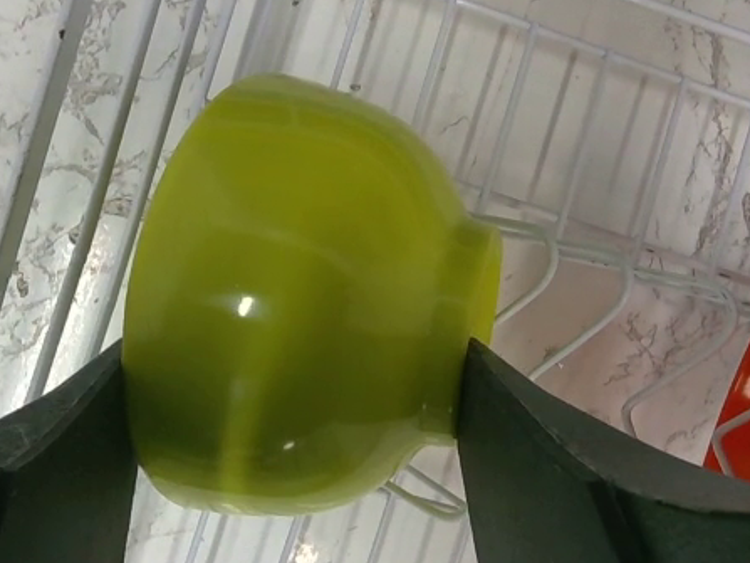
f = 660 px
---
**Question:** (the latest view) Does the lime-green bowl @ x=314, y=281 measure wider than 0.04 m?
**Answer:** Yes

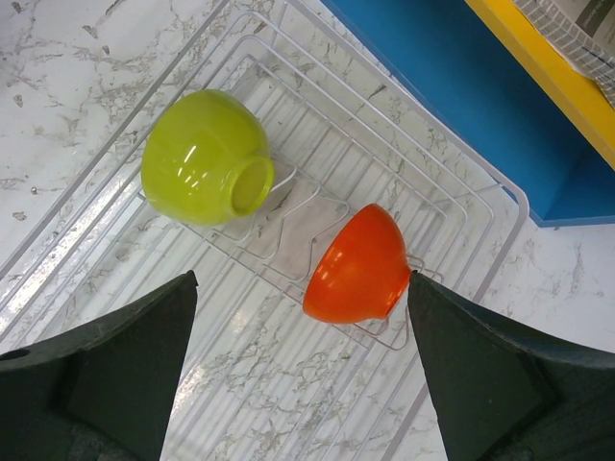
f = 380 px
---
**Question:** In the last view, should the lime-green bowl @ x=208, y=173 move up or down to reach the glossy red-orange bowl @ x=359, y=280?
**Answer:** Down

